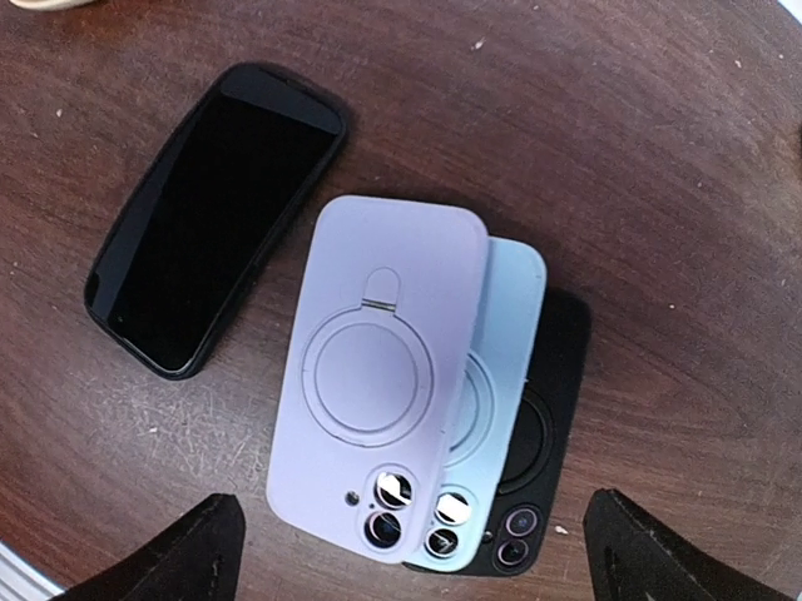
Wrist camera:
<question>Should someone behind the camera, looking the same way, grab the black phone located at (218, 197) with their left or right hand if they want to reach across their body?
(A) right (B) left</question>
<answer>A</answer>
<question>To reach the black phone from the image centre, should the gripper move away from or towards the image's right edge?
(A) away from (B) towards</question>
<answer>A</answer>
